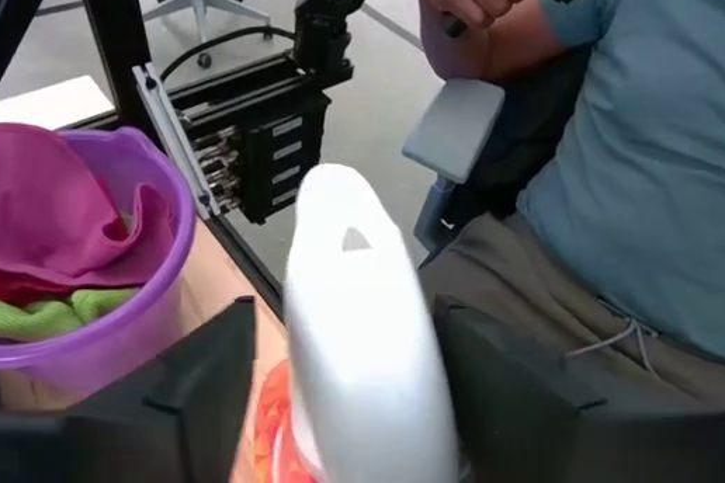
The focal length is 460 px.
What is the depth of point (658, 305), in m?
0.54
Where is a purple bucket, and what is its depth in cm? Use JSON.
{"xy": [79, 361], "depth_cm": 24.0}
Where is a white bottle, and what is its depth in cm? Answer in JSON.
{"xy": [373, 413], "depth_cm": 8.3}
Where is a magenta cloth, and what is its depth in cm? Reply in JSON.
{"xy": [7, 188], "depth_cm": 27.0}
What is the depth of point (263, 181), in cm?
60.6
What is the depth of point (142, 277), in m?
0.27
